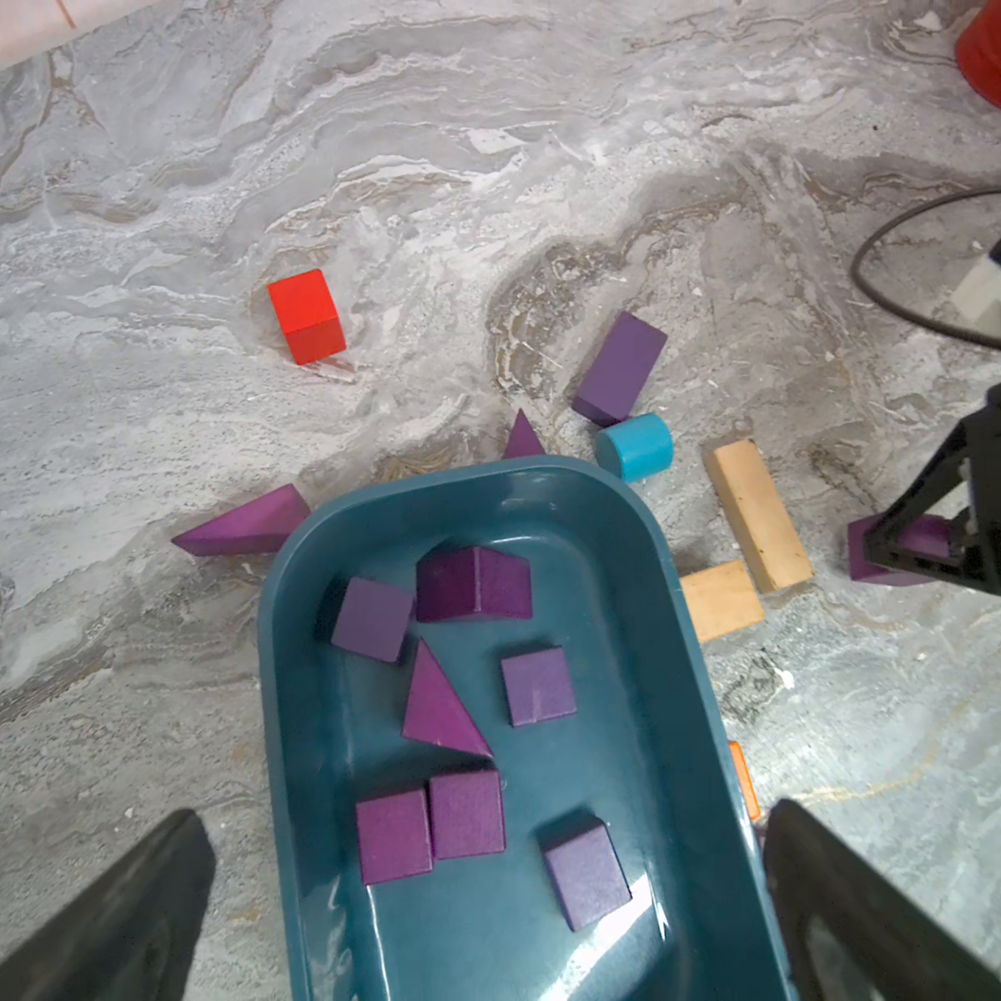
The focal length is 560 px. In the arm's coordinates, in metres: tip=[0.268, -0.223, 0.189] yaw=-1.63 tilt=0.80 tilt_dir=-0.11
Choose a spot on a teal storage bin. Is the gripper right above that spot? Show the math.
Teal storage bin: pixel (464, 929)
Going straight down, the gripper lands at: (467, 758)
Error right in the image ≈ 0.000 m
Error up in the image ≈ -0.064 m
Image right, in the arm's axes = (cos(yaw), sin(yaw)) = (cos(-1.63), sin(-1.63)) = (-0.059, -0.998)
Image up, in the arm's axes = (-sin(yaw), cos(yaw)) = (0.998, -0.059)
Move = error right × image right + error up × image up = 0.000 × (-0.059, -0.998) + (-0.064) × (0.998, -0.059) = (-0.064, 0.004) m
Target = tip + move = (0.268, -0.223) + (-0.064, 0.004) = (0.204, -0.219) m
Length of the move = √((-0.064)² + 0.004²) = 0.064 m
Lined up (within 0.02 m)? 0.064 ≥ 0.02, so no
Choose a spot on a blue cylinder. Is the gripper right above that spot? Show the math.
Blue cylinder: pixel (636, 443)
Going straight down, the gripper lands at: (467, 758)
Error right in the image ≈ 0.082 m
Error up in the image ≈ 0.136 m
Image right, in the arm's axes = (cos(yaw), sin(yaw)) = (cos(-1.63), sin(-1.63)) = (-0.059, -0.998)
Image up, in the arm's axes = (-sin(yaw), cos(yaw)) = (0.998, -0.059)
Move = error right × image right + error up × image up = 0.082 × (-0.059, -0.998) + 0.136 × (0.998, -0.059) = (0.131, -0.090) m
Target = tip + move = (0.268, -0.223) + (0.131, -0.090) = (0.399, -0.313) m
Length of the move = √(0.131² + (-0.090)²) = 0.159 m
Lined up (within 0.02 m)? 0.159 ≥ 0.02, so no
